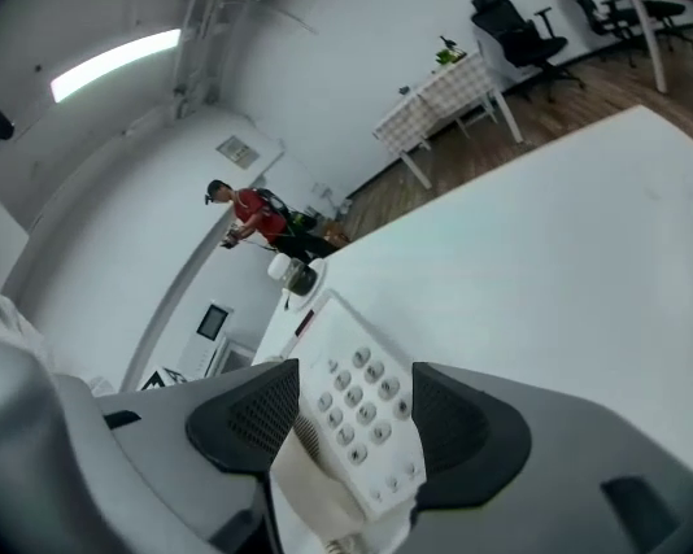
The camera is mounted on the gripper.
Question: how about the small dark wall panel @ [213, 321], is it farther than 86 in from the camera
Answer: Nope.

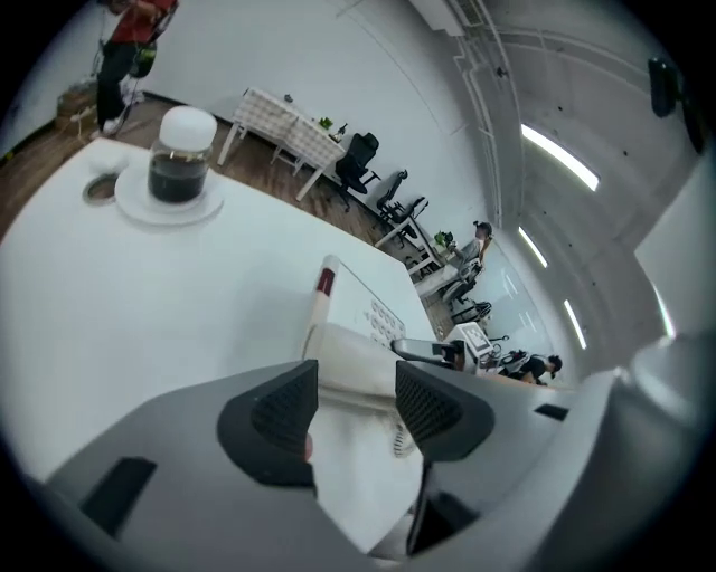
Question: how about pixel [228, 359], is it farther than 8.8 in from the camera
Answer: Nope.

